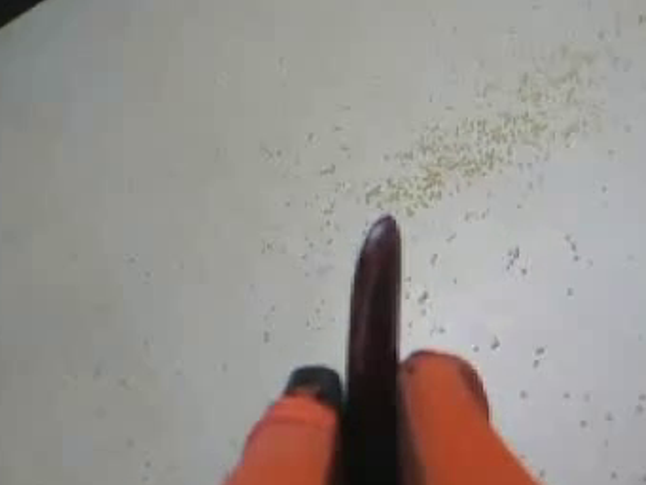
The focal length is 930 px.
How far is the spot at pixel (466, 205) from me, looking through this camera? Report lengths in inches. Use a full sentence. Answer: The distance from the camera to the spot at pixel (466, 205) is 14.6in.
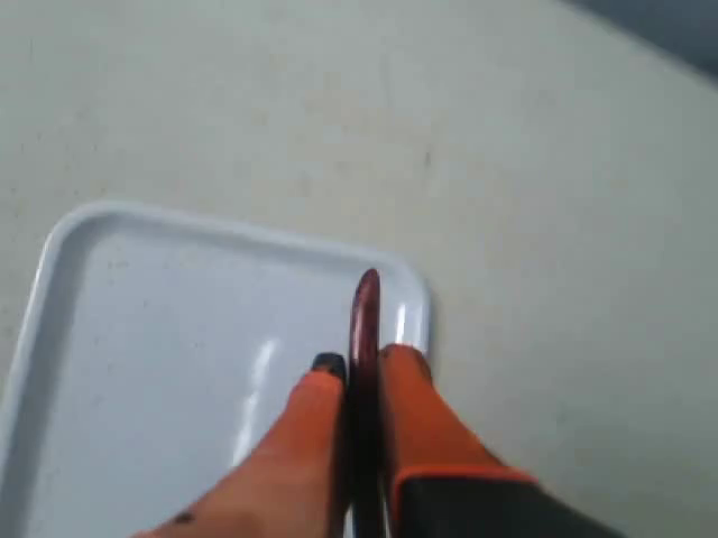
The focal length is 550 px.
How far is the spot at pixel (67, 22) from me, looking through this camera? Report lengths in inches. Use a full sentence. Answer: The distance from the camera to the spot at pixel (67, 22) is 10.9in.
